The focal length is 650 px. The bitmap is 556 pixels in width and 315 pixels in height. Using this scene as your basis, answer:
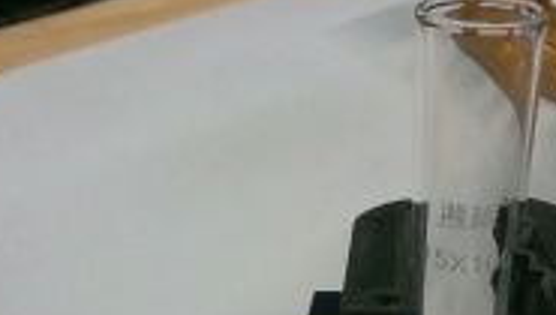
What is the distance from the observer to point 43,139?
0.329m

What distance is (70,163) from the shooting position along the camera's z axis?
1.026 ft

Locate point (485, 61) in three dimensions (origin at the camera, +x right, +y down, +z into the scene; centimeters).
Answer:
(2.5, -1.2, 7.6)

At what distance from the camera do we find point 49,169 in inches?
12.19

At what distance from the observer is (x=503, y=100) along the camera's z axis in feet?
0.253

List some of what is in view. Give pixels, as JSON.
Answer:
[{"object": "clear glass test tube", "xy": [479, 112]}]

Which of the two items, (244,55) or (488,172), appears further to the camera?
(244,55)

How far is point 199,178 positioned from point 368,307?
0.742 ft

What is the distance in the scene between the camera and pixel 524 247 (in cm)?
8.6

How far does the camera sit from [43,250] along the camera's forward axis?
0.267 m

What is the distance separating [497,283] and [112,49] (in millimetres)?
341

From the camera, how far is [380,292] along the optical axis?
3.03 inches

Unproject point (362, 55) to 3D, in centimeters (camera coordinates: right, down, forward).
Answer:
(4.9, -5.7, 37.4)

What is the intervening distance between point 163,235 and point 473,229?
0.199 m

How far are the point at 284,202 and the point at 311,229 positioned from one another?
0.020 meters

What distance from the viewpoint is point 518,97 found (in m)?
0.077

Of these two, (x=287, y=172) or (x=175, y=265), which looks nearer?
(x=175, y=265)

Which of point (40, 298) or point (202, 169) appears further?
point (202, 169)
